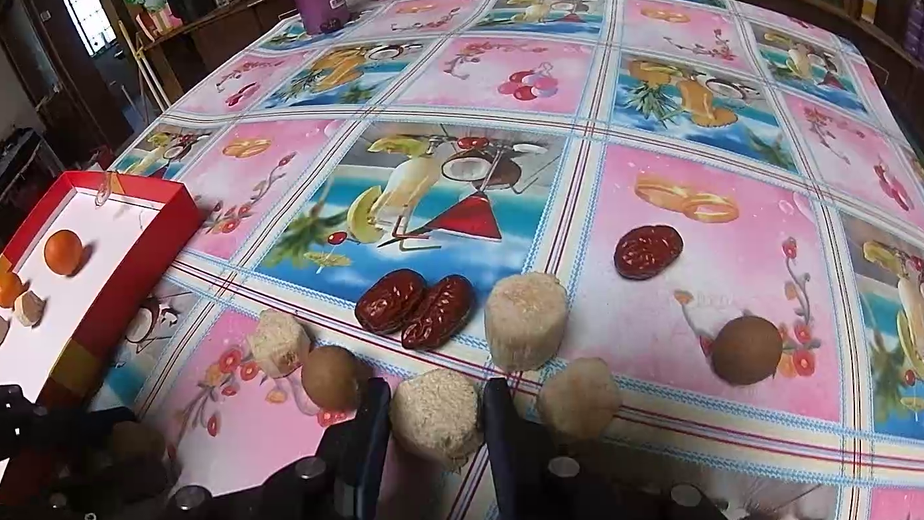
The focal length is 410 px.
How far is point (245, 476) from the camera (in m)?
0.119
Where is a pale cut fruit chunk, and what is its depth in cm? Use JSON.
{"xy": [527, 304], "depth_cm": 11.4}
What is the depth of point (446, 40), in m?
0.309
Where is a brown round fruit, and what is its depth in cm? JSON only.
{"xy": [748, 346], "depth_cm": 9.8}
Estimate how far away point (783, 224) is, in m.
0.138
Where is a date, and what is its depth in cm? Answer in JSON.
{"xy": [446, 304], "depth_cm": 13.3}
